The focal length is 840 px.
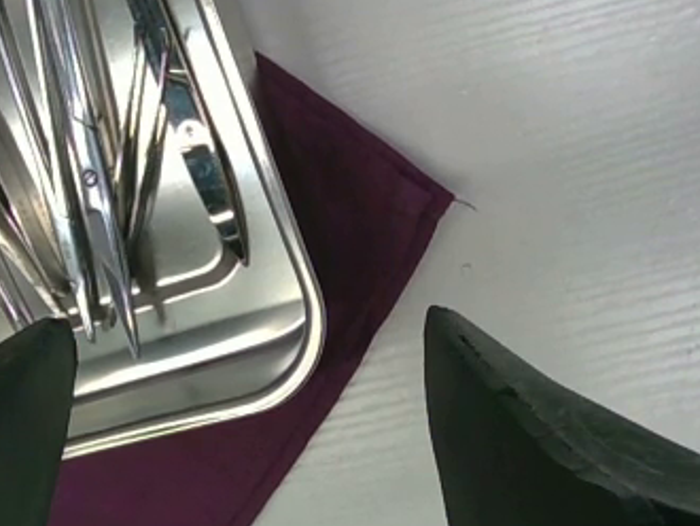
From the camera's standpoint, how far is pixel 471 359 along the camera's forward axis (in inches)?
4.70

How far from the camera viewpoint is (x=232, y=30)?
0.252 meters

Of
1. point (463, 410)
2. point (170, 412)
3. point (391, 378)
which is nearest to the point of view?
point (463, 410)

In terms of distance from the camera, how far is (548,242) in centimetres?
25.8

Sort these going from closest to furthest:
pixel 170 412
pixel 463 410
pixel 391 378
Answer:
pixel 463 410 → pixel 170 412 → pixel 391 378

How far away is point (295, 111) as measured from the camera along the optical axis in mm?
257

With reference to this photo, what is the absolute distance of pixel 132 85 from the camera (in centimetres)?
26.5

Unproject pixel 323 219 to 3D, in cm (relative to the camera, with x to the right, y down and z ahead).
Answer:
(-0.9, -1.4, 26.3)

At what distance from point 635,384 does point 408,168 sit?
0.311 feet

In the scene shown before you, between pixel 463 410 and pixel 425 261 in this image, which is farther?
pixel 425 261

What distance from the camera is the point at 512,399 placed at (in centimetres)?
10.2

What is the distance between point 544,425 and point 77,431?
7.79 inches

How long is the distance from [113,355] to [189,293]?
36mm

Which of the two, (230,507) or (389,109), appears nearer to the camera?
(389,109)

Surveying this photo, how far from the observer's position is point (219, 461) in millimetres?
287

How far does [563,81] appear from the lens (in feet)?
0.811

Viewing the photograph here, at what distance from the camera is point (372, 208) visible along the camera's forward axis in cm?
25.9

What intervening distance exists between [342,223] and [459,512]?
14.6cm

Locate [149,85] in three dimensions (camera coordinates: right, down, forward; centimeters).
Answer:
(-6.5, -5.7, 26.4)

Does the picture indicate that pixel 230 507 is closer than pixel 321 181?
No

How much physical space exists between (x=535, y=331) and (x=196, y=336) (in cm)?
11.0

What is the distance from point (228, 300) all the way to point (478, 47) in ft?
0.369

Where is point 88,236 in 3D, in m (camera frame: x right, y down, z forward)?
(-0.088, -0.009, 0.276)
